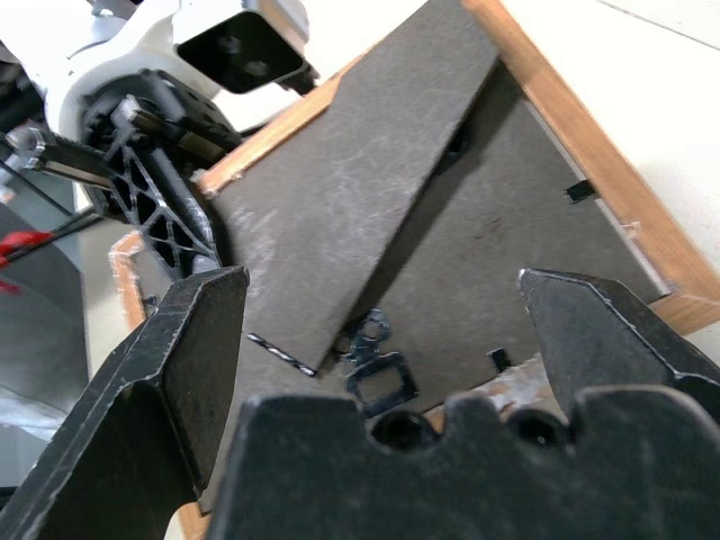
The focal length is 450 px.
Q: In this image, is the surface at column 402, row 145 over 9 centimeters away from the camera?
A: Yes
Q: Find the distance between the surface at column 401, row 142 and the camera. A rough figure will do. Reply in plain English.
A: From the viewpoint of this photo, the surface at column 401, row 142 is 13 centimeters away.
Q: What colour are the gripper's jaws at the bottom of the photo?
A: Black or dark grey
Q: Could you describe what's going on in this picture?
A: A dark gripper is held over a grey board with a wooden frame, lying on a pale surface. A loose grey panel rests at an angle on the board, with a few small dark parts near its lower end. Part of a white and black robot arm can be seen at the upper left.
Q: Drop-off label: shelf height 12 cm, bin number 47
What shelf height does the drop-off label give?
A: 12 cm
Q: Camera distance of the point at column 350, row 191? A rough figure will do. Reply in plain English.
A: In this image, the depth of the point at column 350, row 191 is roughly 13 centimeters.
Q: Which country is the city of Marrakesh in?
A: Marrakesh is in Morocco.
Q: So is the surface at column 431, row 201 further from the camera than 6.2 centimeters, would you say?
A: Yes
